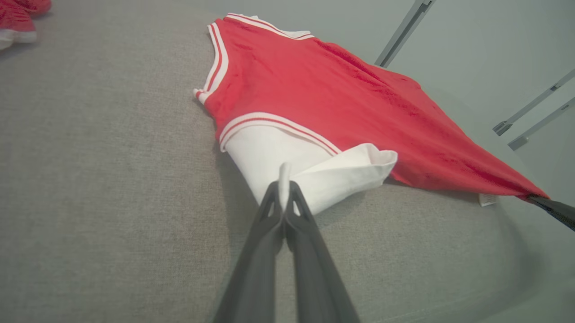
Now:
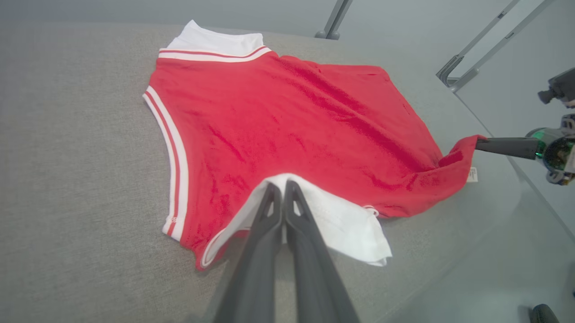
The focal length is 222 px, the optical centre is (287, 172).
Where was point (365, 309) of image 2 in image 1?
[380, 291]
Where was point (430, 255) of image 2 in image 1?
[469, 266]
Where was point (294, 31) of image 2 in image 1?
hidden
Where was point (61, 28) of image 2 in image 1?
out of view
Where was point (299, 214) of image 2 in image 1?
on the gripper
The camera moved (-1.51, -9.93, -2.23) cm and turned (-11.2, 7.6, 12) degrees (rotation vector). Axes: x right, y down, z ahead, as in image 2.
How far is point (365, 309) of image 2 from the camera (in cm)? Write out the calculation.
Same point in image 1: (380, 291)
Lens distortion: small
Corrected for the turn = (380, 291) rotated by (11.2, -7.6, -12) degrees = (358, 220)
Disparity in y = 220 - 309 = -89 px
Pixels from centre = 220 - 172 = 48 px
Depth = (focal length * move down - pixels from centre * move ahead) / disparity = (222 * (-9.93) - 48 * (-2.23)) / (-89) = (-2204.46 - (-107.04)) / (-89) = -2097.42 / (-89) = 23.6 cm
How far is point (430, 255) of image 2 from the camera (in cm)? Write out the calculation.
Same point in image 1: (469, 266)
Lens distortion: too large to triangulate
Depth ~ 29.4 cm
